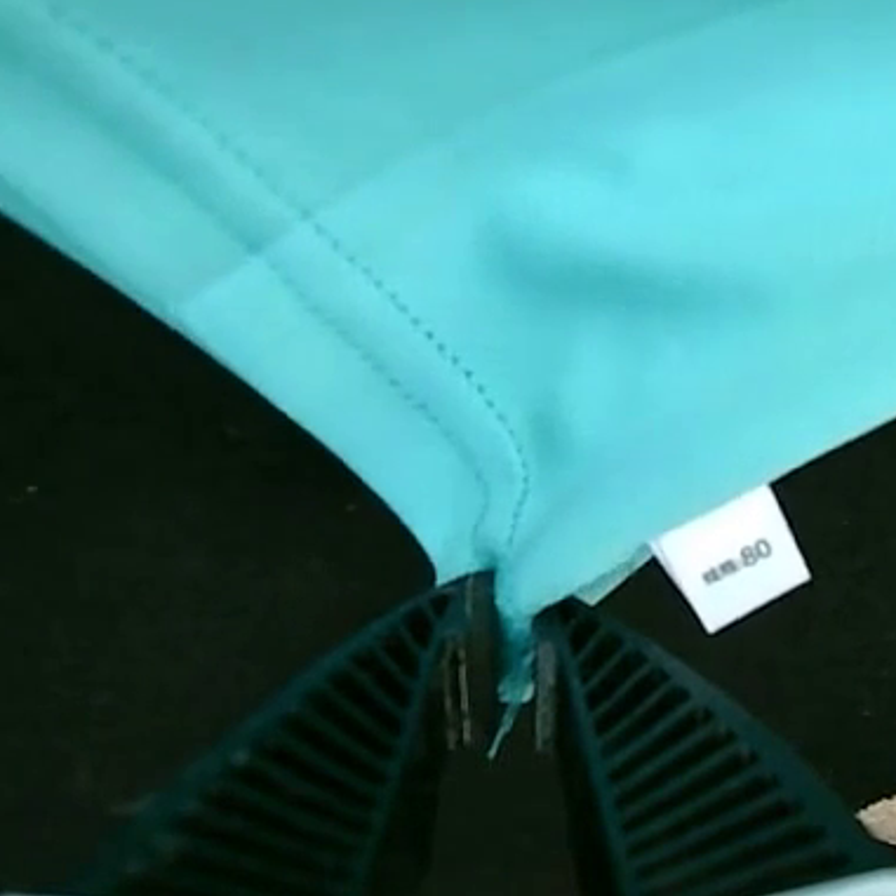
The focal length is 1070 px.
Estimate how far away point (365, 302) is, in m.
0.14
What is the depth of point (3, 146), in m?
0.12
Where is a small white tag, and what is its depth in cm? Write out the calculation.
Position in the image: (730, 556)
Opposite edges: (680, 589), (790, 532)
Span in pixels = √((790 − 680)² + (589 − 532)²) = 124 px
Physical span ≈ 2.0 cm
Depth = focal length × physical span ÷ span in pixels = 1070 × 2.0 ÷ 124 = 17.3 cm
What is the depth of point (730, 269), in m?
0.14
